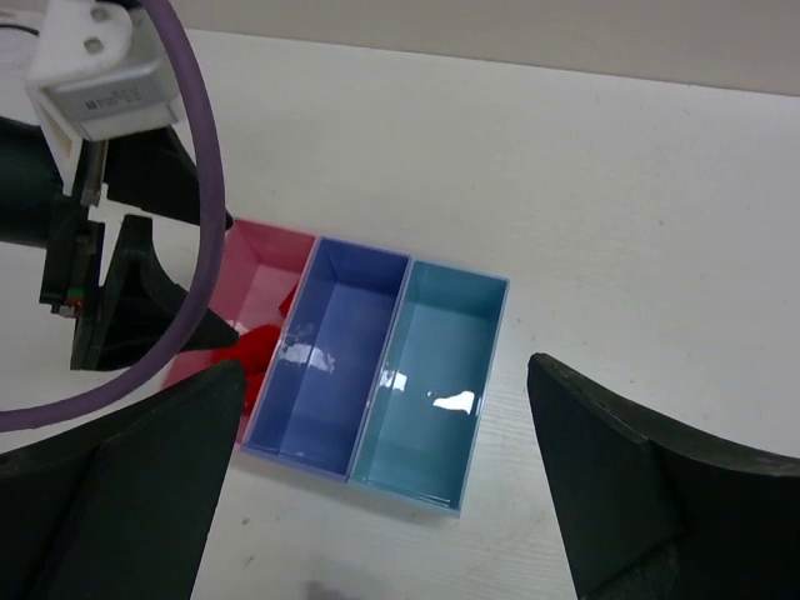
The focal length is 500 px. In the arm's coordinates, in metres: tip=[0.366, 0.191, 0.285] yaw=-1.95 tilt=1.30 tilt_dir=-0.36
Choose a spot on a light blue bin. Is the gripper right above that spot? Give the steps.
Light blue bin: at (415, 453)
Going straight down, the gripper lands at: (416, 466)
Offset right in the image ≈ -0.001 m
Offset up in the image ≈ 0.010 m
Image right, in the arm's axes = (cos(yaw), sin(yaw)) = (cos(-1.95), sin(-1.95)) = (-0.370, -0.929)
Image up, in the arm's axes = (-sin(yaw), cos(yaw)) = (0.929, -0.370)
Move = offset right × image right + offset up × image up = -0.001 × (-0.370, -0.929) + 0.010 × (0.929, -0.370) = (0.010, -0.003) m
New position = tip + move = (0.366, 0.191) + (0.010, -0.003) = (0.376, 0.188) m
Length of the move = √(0.010² + (-0.003)²) = 0.010 m
Lined up (within 0.02 m)? 0.010 < 0.02, so yes
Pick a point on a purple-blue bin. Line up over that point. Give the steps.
Purple-blue bin: at (306, 421)
Going straight down, the gripper lands at: (416, 466)
Offset right in the image ≈ -0.087 m
Offset up in the image ≈ 0.035 m
Image right, in the arm's axes = (cos(yaw), sin(yaw)) = (cos(-1.95), sin(-1.95)) = (-0.370, -0.929)
Image up, in the arm's axes = (-sin(yaw), cos(yaw)) = (0.929, -0.370)
Move = offset right × image right + offset up × image up = -0.087 × (-0.370, -0.929) + 0.035 × (0.929, -0.370) = (0.065, 0.068) m
New position = tip + move = (0.366, 0.191) + (0.065, 0.068) = (0.431, 0.259) m
Length of the move = √(0.065² + 0.068²) = 0.094 m
Lined up already (within 0.02 m)? 0.094 ≥ 0.02, so no
